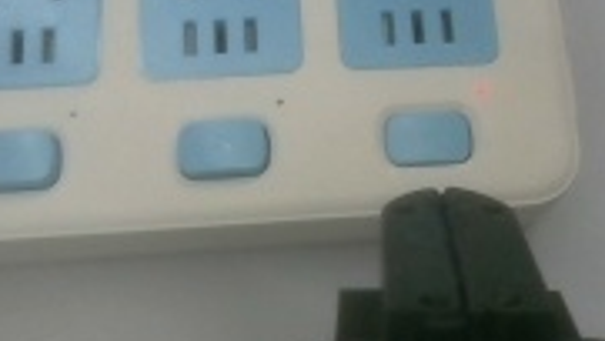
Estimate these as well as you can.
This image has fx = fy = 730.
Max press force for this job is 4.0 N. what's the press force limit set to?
4.0 N
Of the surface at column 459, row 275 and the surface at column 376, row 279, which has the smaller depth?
surface at column 459, row 275
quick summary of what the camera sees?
A white power strip with blue socket panels and blue buttons lies on a grey surface, with a dark gripper's closed tips near the rightmost button.
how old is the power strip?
I can't tell its age from the photo.
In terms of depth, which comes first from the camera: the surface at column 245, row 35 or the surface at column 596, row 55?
surface at column 245, row 35
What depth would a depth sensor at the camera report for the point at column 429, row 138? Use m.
0.149
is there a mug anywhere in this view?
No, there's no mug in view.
